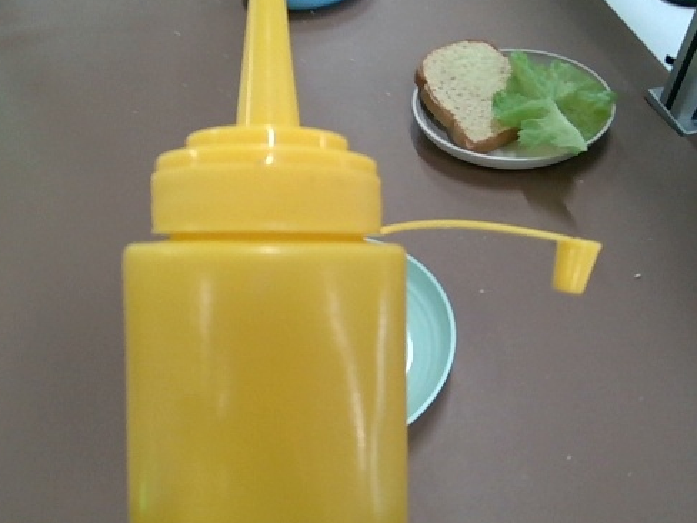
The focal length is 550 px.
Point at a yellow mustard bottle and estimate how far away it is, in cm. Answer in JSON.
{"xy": [266, 325], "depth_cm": 7.9}
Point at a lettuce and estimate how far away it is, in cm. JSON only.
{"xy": [557, 106], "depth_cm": 51.7}
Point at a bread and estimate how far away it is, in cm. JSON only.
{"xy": [459, 77], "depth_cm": 57.1}
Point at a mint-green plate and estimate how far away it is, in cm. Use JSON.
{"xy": [430, 317], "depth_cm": 42.2}
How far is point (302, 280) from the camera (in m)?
0.079
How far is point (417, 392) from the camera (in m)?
0.388
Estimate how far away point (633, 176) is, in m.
0.509
